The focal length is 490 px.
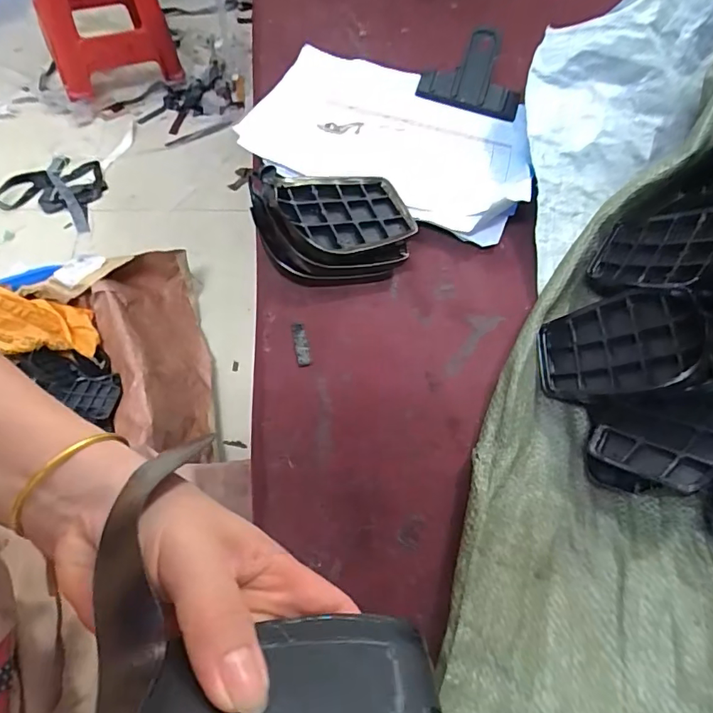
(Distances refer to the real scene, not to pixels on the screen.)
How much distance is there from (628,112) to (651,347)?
12.00 inches

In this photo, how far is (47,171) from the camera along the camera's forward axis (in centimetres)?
136.4

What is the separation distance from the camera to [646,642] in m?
0.302

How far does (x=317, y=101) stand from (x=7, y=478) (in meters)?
0.470

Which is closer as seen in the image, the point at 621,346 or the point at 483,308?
the point at 621,346

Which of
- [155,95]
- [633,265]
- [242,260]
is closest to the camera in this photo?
[633,265]

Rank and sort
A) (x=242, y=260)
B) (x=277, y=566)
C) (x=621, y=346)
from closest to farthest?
1. (x=277, y=566)
2. (x=621, y=346)
3. (x=242, y=260)

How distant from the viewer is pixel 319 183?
0.438 m

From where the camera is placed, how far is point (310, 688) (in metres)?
0.169

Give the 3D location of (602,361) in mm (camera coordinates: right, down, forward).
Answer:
(184, 4, 365)

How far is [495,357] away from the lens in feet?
1.347

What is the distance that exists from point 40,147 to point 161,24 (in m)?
0.508

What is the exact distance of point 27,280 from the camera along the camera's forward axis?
100.8 cm

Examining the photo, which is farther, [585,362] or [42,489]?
[585,362]

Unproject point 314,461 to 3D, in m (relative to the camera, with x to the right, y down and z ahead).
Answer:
(-0.031, 0.077, 0.359)

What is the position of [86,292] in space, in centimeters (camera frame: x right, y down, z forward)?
(-56.5, -13.5, 102.3)

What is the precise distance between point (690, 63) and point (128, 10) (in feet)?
5.580

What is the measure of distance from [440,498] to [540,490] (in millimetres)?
71

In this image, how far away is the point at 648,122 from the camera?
509 millimetres

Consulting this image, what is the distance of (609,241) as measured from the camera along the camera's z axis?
42.9 cm

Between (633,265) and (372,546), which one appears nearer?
(372,546)

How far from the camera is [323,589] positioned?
0.696 ft

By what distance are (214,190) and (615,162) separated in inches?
44.29
